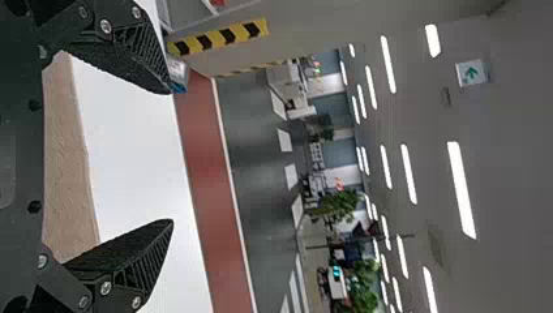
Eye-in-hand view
Operator: How far does the surface at x=524, y=116 lie from the point of view of this shot?
A: 2.3 m
B: 3.4 m
Robot: A
Operator: Which of these two is further from the camera: the surface at x=258, y=95, the surface at x=89, y=159?
A: the surface at x=258, y=95
B: the surface at x=89, y=159
Robot: A
Operator: Say how much deeper the surface at x=316, y=224 sits than the surface at x=256, y=114.
A: 14.8 m
B: 2.1 m
C: 4.1 m
D: 7.7 m
Robot: C
